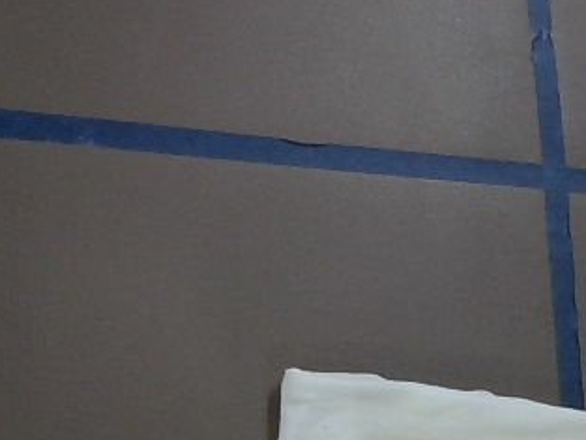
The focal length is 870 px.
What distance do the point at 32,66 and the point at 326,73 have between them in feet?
0.319

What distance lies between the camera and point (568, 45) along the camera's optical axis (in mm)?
341

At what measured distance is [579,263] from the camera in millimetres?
309

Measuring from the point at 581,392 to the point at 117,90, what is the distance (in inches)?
7.36

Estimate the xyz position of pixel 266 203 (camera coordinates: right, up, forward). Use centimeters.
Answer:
(-0.9, 0.5, 29.4)

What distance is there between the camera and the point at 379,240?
0.975ft

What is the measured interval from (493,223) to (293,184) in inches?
2.88

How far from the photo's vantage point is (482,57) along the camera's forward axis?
0.332 m

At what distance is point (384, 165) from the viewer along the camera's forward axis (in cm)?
30.7

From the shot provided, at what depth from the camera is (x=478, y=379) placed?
28.6 centimetres

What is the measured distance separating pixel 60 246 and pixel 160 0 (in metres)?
0.094

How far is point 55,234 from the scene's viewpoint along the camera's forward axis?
279 millimetres

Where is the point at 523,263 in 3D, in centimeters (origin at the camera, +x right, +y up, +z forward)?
(8.2, -1.5, 30.5)

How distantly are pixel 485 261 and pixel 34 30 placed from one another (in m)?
0.169

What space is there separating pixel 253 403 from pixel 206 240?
0.055 metres

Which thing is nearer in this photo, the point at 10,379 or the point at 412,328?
the point at 10,379

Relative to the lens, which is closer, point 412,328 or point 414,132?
point 412,328

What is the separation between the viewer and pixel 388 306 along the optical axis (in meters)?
0.290

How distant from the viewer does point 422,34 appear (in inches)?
13.00

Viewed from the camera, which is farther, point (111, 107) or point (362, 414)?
point (111, 107)

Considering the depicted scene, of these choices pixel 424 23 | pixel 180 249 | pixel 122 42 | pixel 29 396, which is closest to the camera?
pixel 29 396

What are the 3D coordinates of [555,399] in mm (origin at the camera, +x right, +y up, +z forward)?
(90, -61, 288)

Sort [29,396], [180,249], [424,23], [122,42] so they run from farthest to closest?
[424,23] → [122,42] → [180,249] → [29,396]
